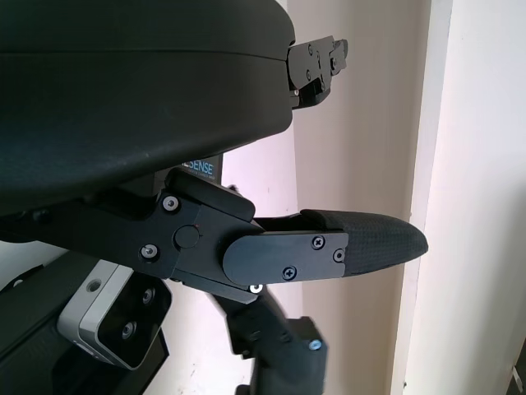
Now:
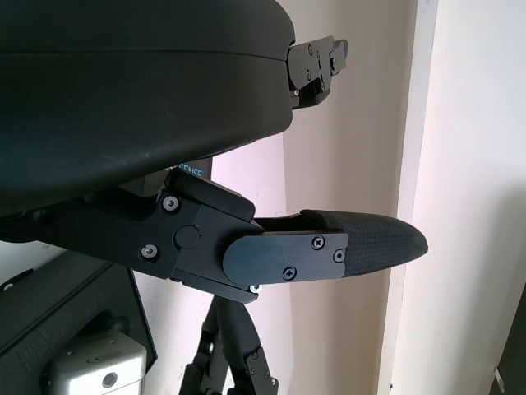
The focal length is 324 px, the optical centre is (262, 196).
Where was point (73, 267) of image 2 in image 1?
[83, 263]
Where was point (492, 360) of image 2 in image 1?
[510, 358]
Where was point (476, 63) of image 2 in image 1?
[491, 54]
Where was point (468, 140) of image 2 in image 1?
[484, 134]
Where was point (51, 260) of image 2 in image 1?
[59, 256]
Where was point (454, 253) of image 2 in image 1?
[469, 250]
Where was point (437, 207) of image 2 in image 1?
[451, 204]
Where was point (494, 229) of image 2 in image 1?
[511, 225]
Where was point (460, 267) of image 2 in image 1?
[475, 264]
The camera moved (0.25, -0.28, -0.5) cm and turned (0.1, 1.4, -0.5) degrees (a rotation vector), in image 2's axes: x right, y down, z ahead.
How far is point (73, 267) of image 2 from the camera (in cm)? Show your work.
Same point in image 1: (83, 263)
Lens distortion: small
Without the rotation = (83, 263) rotated by (-0.1, -1.4, 0.5) degrees = (72, 263)
Shift in y = 263 − 267 = -4 px, too small to triangulate
Estimated depth ≈ 14.1 cm
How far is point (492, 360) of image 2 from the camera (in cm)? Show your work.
Same point in image 1: (510, 358)
Lens distortion: small
Without the rotation = (510, 358) rotated by (-0.1, -1.4, 0.5) degrees = (496, 358)
Shift in x = 496 − 492 = 4 px, too small to triangulate
Estimated depth ≈ 50.1 cm
